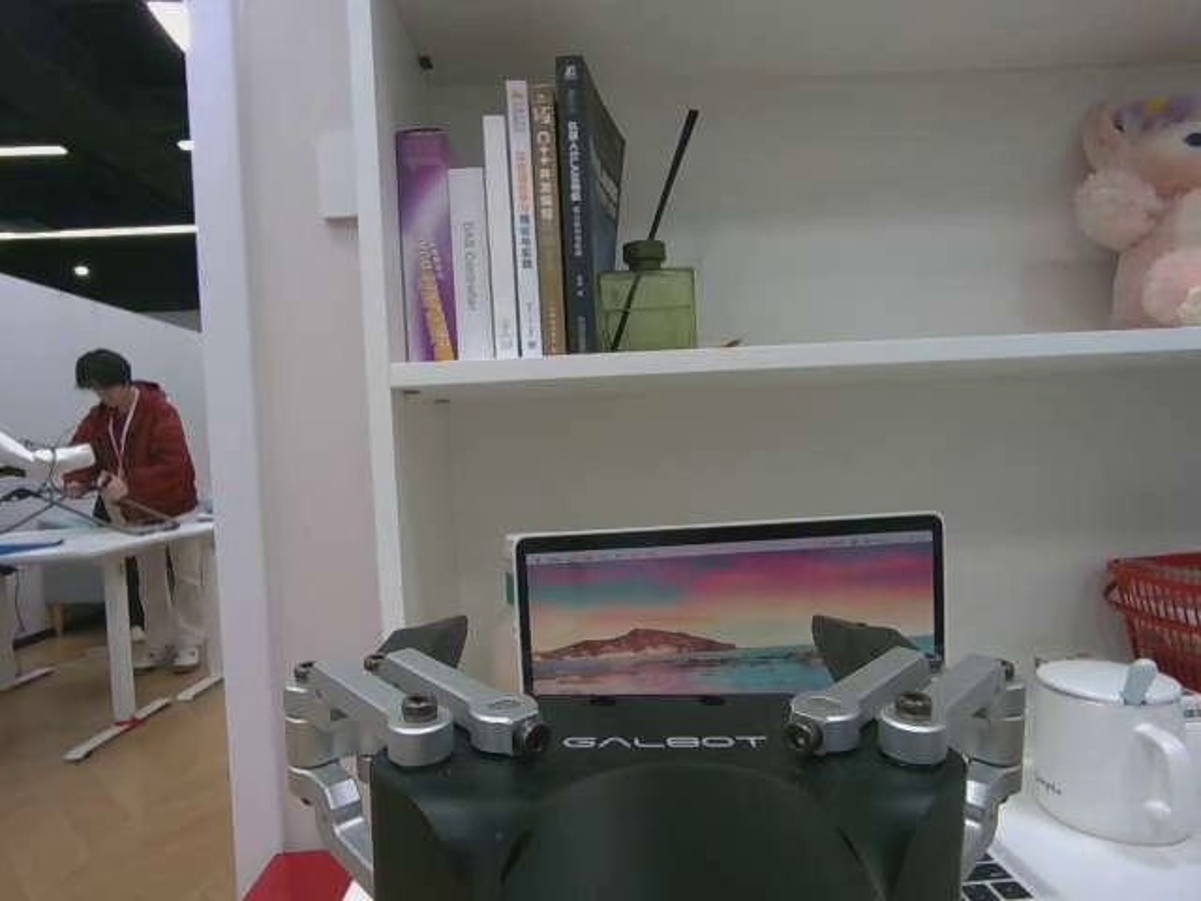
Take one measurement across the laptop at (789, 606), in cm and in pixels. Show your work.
True size ≈ 30.0 cm
Endpoints: (518, 622), (942, 598)
Size in pixels = √((942 − 518)² + (622 − 598)²) = 425 px
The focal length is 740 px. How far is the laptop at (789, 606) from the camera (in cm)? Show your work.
Depth = focal length × true size / size in pixels = 740 × 30.0 / 425 = 52.2 cm
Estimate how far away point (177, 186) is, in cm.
549.1
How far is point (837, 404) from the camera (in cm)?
82.7
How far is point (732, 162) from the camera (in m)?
0.816
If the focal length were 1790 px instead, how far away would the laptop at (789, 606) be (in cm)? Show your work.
Depth = focal length × true size / size in pixels = 1790 × 30.0 / 425 = 126.4 cm
